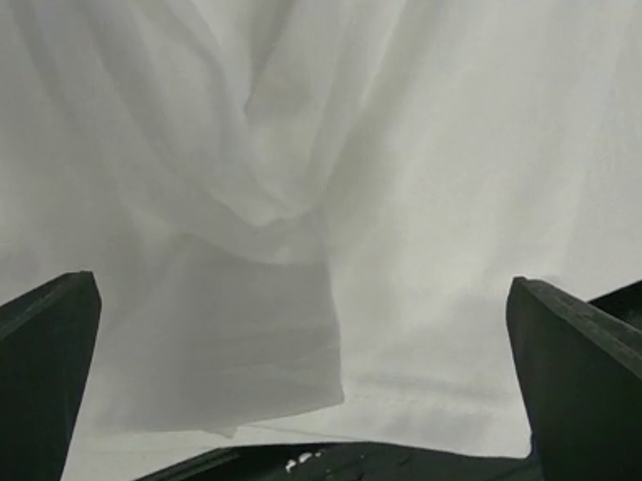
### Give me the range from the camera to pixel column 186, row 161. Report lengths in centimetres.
It's 18.8 centimetres away.

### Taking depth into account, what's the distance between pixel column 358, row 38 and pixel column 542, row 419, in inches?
The distance is about 4.4 inches.

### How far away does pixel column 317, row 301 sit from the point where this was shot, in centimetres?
Looks like 21.2 centimetres.

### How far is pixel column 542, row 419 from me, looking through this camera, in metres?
Close to 0.131 metres.

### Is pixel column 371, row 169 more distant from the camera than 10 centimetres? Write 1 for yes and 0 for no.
1

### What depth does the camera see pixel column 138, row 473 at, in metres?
0.210 metres from the camera.

